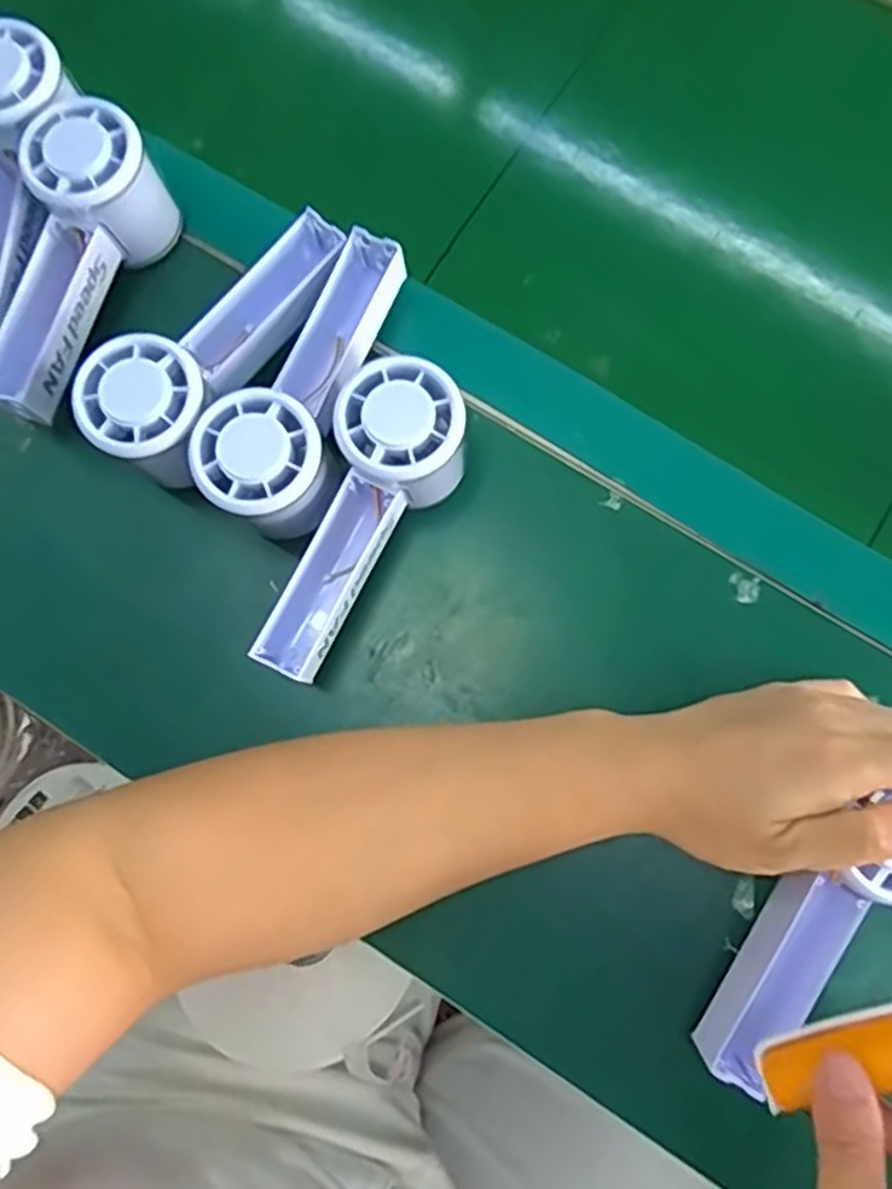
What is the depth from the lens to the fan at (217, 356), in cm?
38.4
